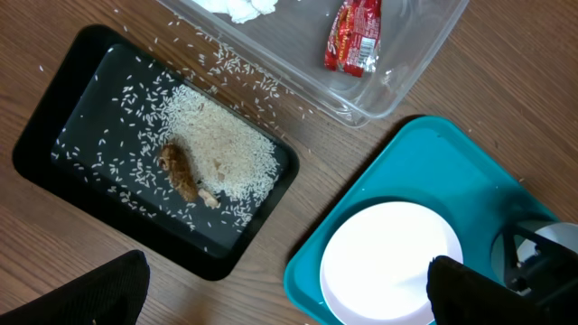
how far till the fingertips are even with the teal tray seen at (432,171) Around 26.6 cm forward.
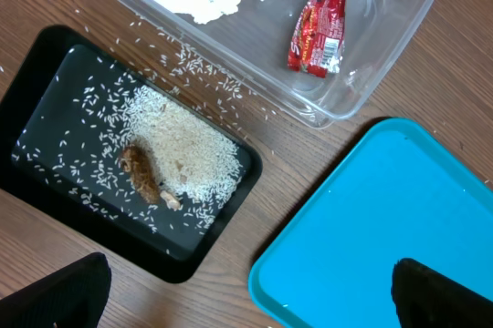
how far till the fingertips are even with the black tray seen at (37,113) Around 26.0 cm forward.
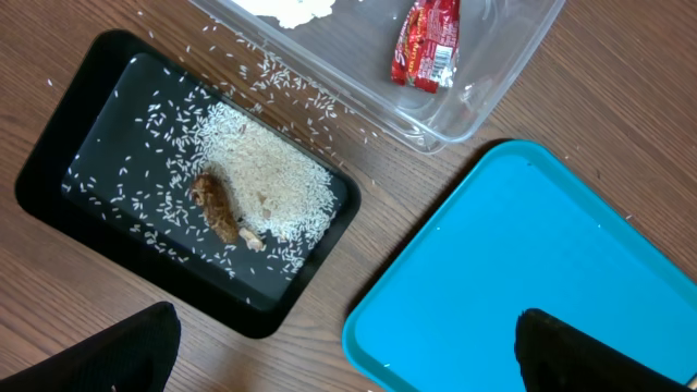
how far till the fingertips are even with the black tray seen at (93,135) Around 26.0 cm forward.
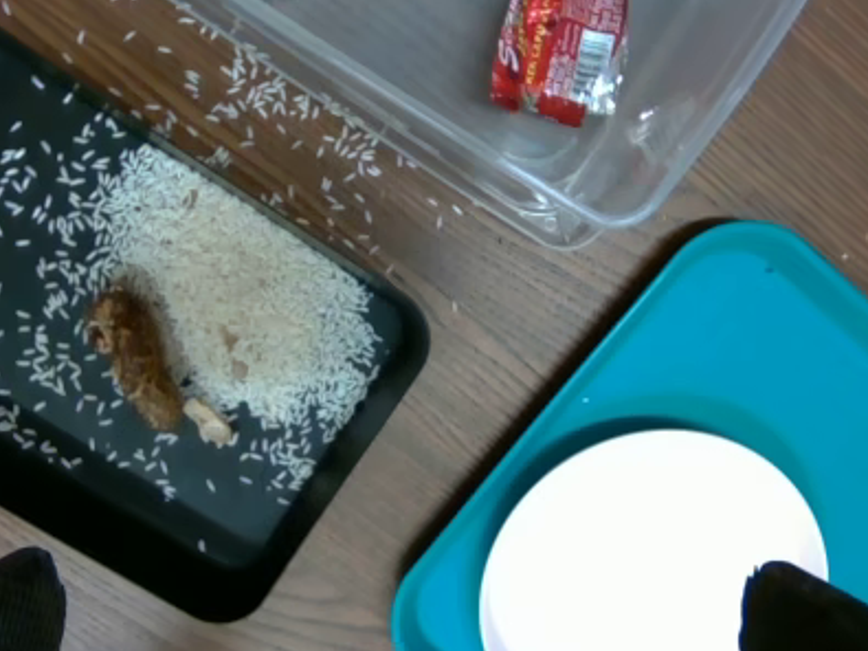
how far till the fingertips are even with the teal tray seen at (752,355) Around 26.5 cm forward.
